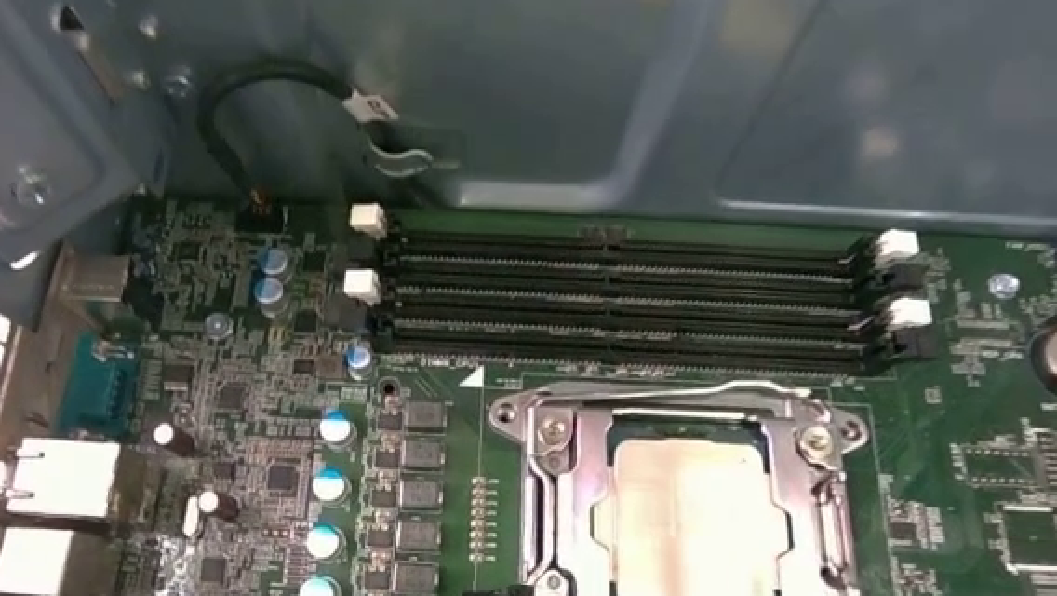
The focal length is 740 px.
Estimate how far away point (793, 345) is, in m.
0.206
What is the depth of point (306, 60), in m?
0.170
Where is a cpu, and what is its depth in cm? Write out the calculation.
Position in the image: (685, 524)
Endpoints: (594, 526), (785, 531)
Apparent span = sqrt((785 - 594)^2 + (531 - 526)^2) = 191 px
True span: about 4.8 cm
Depth = focal length * true span / apparent span = 740 * 4.8 / 191 = 18.6 cm
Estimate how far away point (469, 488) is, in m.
0.193
